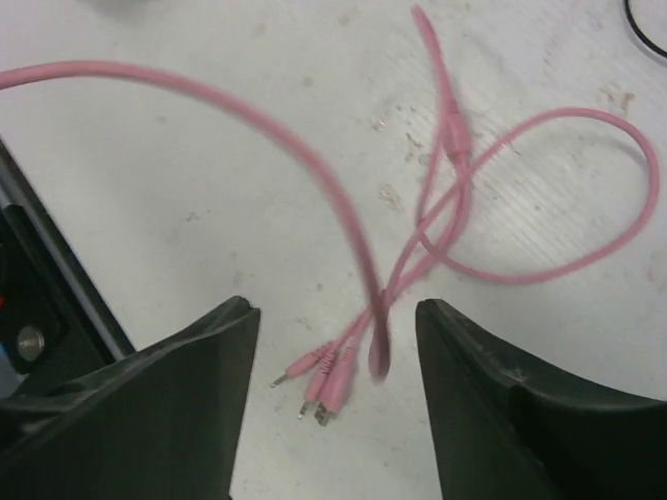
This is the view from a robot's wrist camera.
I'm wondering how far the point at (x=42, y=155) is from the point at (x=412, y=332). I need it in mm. about 364 mm
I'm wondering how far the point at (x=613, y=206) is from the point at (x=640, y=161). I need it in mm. about 26 mm
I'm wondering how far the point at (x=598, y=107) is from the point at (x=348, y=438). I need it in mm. about 244 mm
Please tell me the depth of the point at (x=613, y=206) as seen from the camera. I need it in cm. about 23.6 cm
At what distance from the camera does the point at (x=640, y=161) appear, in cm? about 23.1 cm
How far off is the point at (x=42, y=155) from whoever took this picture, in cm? about 40.9 cm
